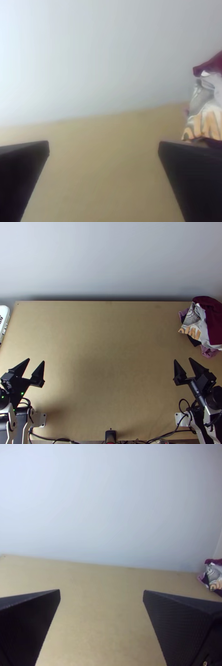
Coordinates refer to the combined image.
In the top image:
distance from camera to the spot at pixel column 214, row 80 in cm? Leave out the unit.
31.5

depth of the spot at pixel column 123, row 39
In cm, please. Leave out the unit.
61.2

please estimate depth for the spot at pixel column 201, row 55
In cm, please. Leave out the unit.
57.9

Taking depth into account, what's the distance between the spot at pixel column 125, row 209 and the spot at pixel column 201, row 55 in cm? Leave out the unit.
58.2

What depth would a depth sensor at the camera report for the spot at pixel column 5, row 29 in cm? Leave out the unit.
67.9

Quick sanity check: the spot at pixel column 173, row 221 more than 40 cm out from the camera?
No

